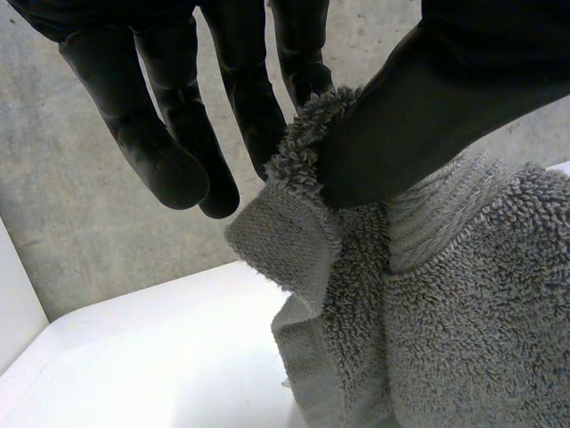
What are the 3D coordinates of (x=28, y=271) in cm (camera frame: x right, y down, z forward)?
(-44.3, 9.4, 59.7)

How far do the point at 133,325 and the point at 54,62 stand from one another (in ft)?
1.397

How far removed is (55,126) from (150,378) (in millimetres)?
440

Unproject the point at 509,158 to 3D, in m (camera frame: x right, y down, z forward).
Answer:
(0.489, -0.128, 0.757)

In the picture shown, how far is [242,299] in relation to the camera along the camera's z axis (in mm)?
501

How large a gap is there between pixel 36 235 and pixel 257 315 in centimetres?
42.6

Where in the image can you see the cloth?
(444, 312)

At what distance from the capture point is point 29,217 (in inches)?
22.91

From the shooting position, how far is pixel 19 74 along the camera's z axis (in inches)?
21.22

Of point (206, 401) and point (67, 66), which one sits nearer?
point (206, 401)

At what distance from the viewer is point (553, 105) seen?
29.65 inches

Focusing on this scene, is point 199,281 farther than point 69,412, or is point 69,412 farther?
point 199,281

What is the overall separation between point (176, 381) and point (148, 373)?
1.85 inches

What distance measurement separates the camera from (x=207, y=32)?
22.97 inches

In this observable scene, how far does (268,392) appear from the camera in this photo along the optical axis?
30.6 cm

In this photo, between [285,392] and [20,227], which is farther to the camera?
[20,227]

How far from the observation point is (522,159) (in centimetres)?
76.4

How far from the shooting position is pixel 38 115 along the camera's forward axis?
0.555 meters
